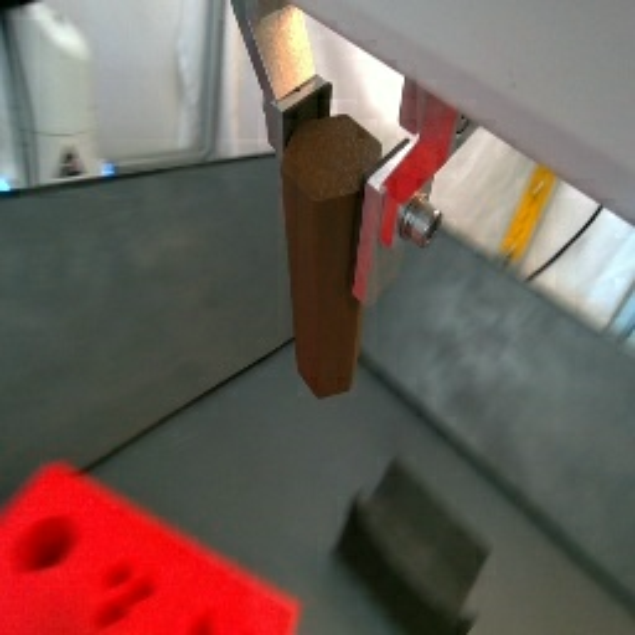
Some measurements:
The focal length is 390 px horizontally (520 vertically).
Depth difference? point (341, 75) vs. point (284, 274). Approx. 20 cm
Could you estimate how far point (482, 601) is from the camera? Approx. 40 cm
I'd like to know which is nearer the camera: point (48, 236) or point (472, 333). Point (48, 236)
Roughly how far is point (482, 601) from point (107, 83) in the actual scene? Approx. 97 cm
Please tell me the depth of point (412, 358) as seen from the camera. Approx. 57 cm
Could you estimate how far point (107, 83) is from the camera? Approx. 84 cm
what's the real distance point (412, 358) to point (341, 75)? Approx. 48 cm
